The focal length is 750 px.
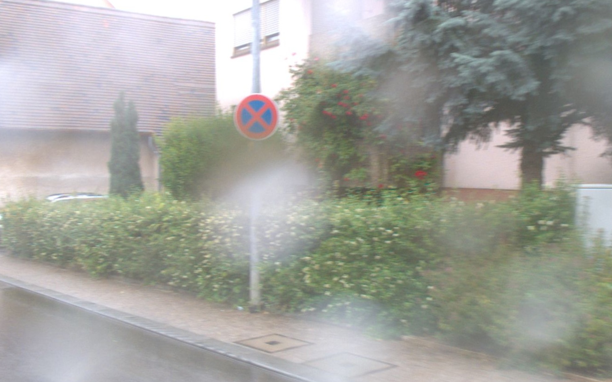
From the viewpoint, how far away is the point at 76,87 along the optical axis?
29932 mm

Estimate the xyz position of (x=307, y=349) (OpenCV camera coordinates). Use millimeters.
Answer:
(17, 1563, 7739)

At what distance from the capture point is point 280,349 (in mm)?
7837

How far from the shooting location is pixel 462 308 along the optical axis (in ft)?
22.9

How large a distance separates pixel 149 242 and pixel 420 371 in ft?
23.8

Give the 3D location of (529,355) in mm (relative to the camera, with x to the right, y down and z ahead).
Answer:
(1932, 1354, 6378)

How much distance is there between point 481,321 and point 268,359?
2095 millimetres

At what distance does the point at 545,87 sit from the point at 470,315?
129 inches

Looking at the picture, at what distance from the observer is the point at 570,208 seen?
7480 millimetres

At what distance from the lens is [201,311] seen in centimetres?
1056

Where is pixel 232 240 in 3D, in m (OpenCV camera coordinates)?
(-1.02, 0.66, 10.55)

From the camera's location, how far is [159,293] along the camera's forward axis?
12689mm

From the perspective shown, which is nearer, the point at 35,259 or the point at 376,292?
the point at 376,292

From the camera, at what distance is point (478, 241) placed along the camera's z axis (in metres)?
7.47

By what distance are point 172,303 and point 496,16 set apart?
20.0 ft

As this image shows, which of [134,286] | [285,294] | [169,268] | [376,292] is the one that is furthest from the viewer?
[134,286]

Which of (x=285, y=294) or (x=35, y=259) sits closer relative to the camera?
(x=285, y=294)

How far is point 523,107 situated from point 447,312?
11.9ft

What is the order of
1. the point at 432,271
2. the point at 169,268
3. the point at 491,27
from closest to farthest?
the point at 432,271 < the point at 491,27 < the point at 169,268

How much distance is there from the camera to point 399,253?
7.87m

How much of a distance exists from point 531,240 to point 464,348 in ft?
4.22

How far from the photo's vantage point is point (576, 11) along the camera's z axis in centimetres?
763

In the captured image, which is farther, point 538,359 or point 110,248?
point 110,248
